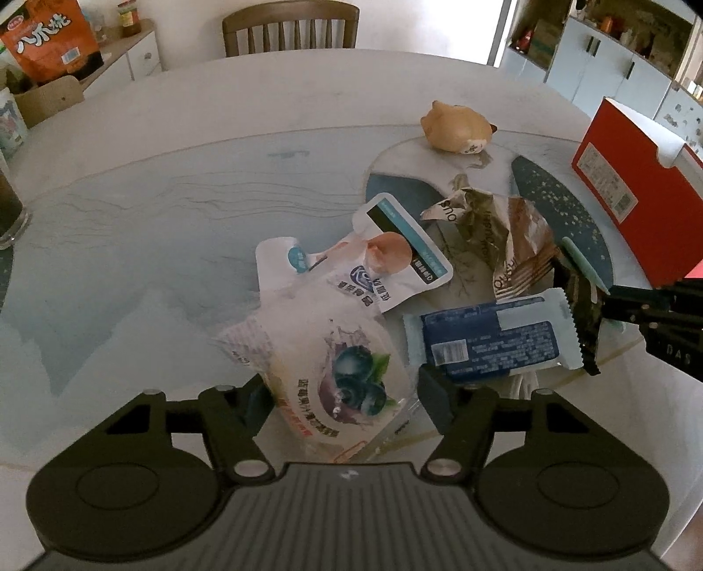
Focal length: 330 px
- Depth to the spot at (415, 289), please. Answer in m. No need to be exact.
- 0.20 metres
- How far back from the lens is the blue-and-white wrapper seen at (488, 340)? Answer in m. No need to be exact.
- 0.16 metres
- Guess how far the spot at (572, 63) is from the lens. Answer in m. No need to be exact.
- 1.52 metres
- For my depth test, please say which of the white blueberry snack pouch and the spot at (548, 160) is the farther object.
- the spot at (548, 160)
